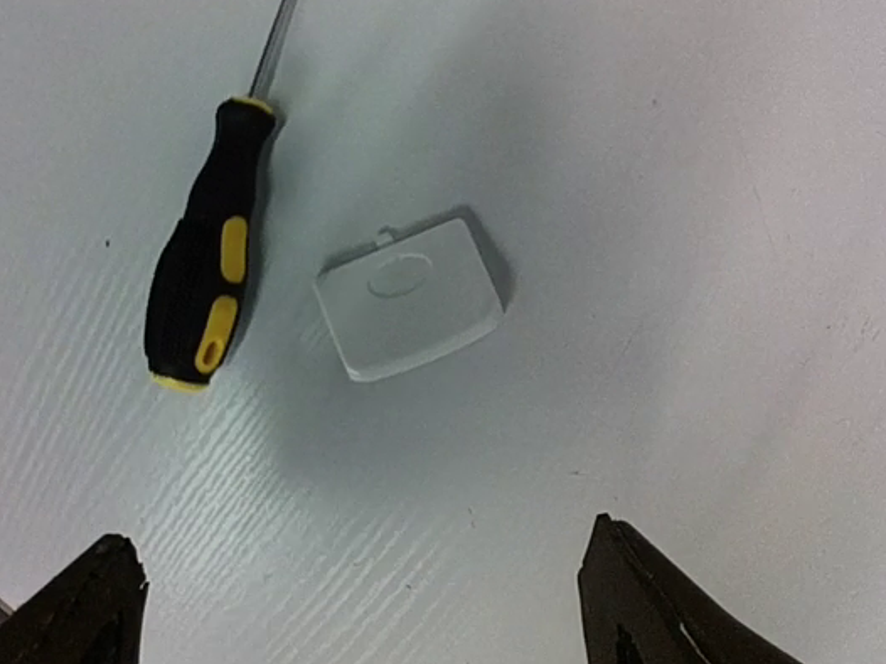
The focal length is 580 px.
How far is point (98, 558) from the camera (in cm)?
8.1
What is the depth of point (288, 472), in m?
0.173
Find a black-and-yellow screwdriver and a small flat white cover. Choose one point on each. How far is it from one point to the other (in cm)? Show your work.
Black-and-yellow screwdriver: at (214, 258), depth ~ 15.1 cm
Small flat white cover: at (408, 297), depth ~ 16.8 cm
Gap in the image plane ~ 5.4 cm
Depth gap = 16.8 - 15.1 = 1.7 cm
Distance = sqrt(gap in the image plane**2 + depth gap**2) = sqrt(5.4**2 + 1.7**2) = 5.7 cm
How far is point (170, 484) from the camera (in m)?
0.173
